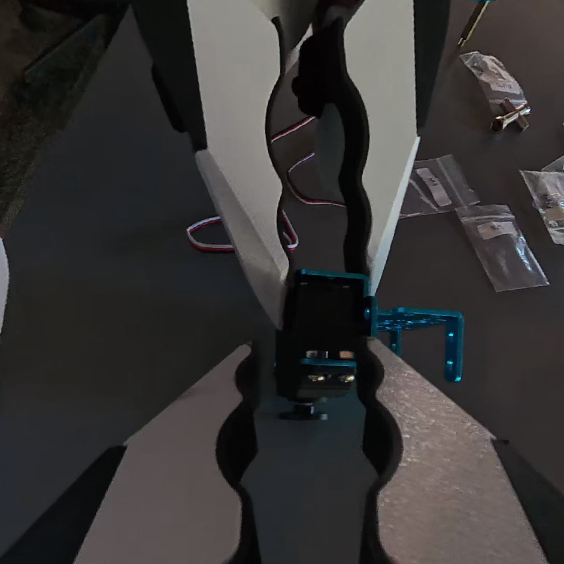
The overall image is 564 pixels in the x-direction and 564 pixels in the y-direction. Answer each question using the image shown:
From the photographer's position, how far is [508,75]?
0.42m

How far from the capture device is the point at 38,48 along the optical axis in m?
1.90

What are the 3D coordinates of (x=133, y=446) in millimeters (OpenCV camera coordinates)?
(-29, 33, 91)

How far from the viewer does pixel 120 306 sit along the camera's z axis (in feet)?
0.69

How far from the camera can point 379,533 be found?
68mm

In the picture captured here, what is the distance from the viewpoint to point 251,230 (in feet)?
0.53

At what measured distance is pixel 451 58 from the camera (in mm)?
413

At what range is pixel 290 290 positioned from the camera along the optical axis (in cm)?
17.0

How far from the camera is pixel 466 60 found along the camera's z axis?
1.362ft

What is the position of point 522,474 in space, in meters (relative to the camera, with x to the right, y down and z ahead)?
(0.043, 0.035, 0.078)

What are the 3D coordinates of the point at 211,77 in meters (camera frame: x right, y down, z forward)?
(-0.019, -0.054, 0.154)

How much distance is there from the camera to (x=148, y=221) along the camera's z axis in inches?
9.49
